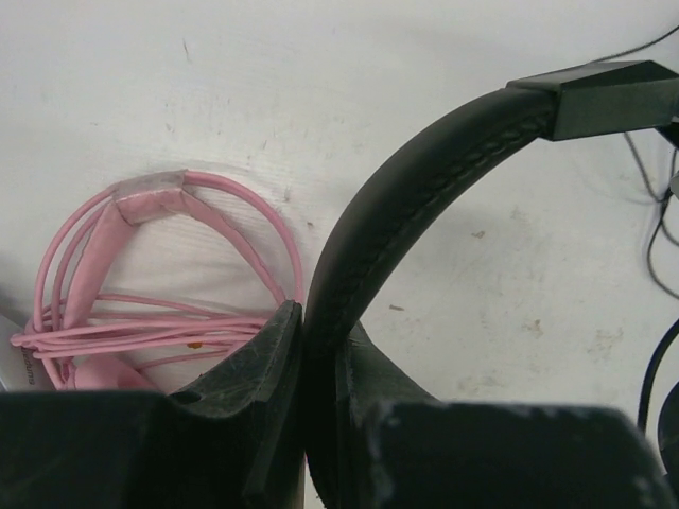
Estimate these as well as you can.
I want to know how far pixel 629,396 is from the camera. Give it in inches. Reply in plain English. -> Pixel 629,396 is at a depth of 16.1 in.
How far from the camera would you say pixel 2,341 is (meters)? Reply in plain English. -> Pixel 2,341 is at a depth of 0.283 m.
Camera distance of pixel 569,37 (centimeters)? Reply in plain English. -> In this image, the depth of pixel 569,37 is roughly 38.4 cm.
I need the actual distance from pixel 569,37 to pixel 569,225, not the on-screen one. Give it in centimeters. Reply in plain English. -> The straight-line distance between pixel 569,37 and pixel 569,225 is 15.7 cm.
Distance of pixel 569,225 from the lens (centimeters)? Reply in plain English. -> The distance from the camera to pixel 569,225 is 39.3 cm.
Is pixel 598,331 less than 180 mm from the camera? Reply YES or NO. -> NO
